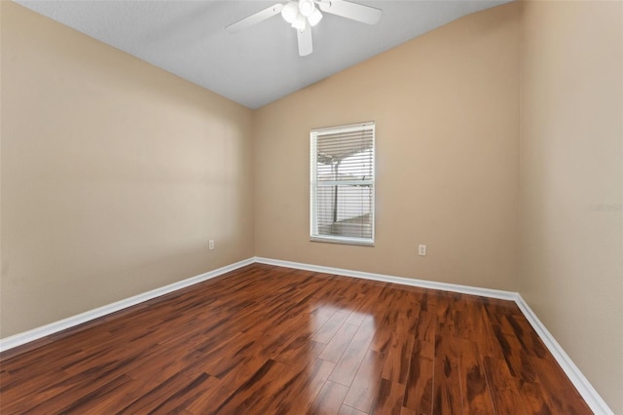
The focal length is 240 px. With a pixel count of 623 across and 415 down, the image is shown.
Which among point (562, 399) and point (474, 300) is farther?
point (474, 300)

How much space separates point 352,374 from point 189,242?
229 centimetres

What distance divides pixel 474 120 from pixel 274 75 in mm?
2322

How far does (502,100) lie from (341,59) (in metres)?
1.77

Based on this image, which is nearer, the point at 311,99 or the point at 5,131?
the point at 5,131

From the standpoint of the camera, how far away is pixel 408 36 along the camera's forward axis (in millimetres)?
2697

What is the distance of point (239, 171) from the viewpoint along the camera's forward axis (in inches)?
140

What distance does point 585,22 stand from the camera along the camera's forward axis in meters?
1.35

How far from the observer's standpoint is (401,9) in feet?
7.50

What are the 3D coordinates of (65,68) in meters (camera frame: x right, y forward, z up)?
(-1.92, 1.88, 1.08)

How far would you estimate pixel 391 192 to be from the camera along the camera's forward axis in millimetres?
2889

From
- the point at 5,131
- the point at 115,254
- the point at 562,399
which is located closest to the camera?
the point at 562,399

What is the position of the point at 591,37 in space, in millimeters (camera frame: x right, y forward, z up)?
(1511, 1300, 917)

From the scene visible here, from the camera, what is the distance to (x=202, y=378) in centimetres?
138

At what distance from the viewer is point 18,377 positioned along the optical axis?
54.6 inches

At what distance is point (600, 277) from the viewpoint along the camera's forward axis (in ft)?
3.93

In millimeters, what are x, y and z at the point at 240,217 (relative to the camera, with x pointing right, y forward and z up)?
(-1053, 3592, -152)

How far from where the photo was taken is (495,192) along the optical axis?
2.44 metres

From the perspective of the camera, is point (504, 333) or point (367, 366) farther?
point (504, 333)

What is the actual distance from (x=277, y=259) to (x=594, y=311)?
124 inches

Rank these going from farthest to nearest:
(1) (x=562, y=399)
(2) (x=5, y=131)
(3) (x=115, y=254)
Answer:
1. (3) (x=115, y=254)
2. (2) (x=5, y=131)
3. (1) (x=562, y=399)

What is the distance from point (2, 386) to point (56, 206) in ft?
3.76

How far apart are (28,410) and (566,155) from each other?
10.9 feet
